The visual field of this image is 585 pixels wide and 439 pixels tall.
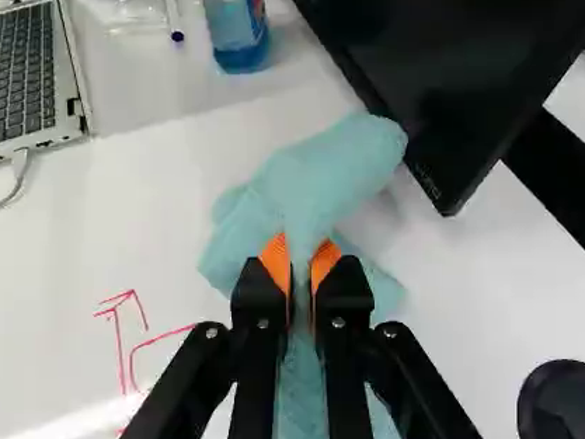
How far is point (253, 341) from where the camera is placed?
0.12m

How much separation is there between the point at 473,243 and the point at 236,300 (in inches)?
9.17

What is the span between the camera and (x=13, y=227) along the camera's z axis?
30.4cm

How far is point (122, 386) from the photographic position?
0.793ft

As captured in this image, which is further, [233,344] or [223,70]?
[223,70]

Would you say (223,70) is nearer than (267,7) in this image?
Yes

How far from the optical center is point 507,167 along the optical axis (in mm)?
318

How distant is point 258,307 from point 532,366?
0.720ft

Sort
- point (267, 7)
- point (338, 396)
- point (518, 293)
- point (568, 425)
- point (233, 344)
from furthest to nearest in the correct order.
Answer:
1. point (267, 7)
2. point (518, 293)
3. point (568, 425)
4. point (233, 344)
5. point (338, 396)

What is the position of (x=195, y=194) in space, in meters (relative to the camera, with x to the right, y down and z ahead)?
(-0.090, -0.024, 0.316)

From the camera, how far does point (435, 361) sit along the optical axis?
242 millimetres

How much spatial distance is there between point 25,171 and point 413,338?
0.39 m

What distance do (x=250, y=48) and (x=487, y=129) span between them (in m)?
0.29

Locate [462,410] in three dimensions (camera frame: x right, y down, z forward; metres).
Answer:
(0.050, 0.056, 0.102)

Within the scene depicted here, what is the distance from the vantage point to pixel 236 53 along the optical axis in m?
0.38

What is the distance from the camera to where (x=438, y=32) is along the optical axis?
187mm

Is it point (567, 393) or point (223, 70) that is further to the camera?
point (223, 70)

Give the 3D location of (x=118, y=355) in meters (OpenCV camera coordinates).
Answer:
(-0.124, 0.097, 0.251)

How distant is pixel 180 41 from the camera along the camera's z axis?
431 mm

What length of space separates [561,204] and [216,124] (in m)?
0.34

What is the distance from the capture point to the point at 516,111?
0.514ft

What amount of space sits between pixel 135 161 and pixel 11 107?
16.7 centimetres

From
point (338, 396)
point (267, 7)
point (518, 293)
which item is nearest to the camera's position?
point (338, 396)
